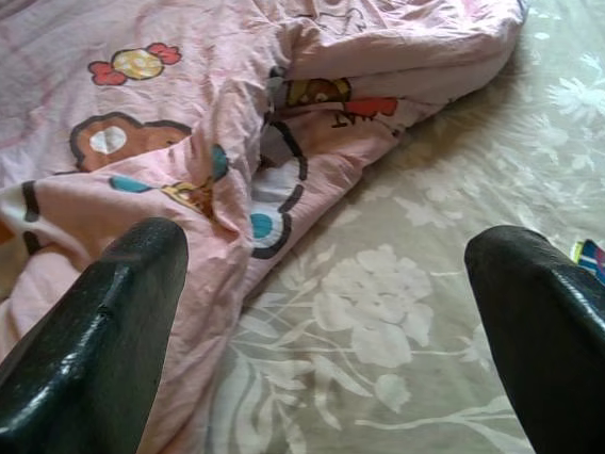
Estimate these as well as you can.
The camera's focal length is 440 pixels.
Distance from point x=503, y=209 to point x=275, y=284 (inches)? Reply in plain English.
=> The real-world distance between point x=275, y=284 and point x=503, y=209 is approximately 8.9 in.
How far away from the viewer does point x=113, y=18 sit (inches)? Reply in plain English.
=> Point x=113, y=18 is at a depth of 18.9 in.
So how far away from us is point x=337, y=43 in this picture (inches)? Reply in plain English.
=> The distance from the camera to point x=337, y=43 is 13.9 in.
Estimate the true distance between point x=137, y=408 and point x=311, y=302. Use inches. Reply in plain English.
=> A string stretched from point x=137, y=408 to point x=311, y=302 would measure 10.2 in.
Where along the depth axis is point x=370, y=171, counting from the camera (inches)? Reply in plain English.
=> The range from the camera to point x=370, y=171 is 16.2 in.
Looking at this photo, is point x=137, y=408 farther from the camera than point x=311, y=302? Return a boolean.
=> False
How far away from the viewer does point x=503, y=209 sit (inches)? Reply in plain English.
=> Point x=503, y=209 sits 15.6 in from the camera.
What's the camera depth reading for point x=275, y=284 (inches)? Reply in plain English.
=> Along the camera's viewing axis, point x=275, y=284 is 13.3 in out.
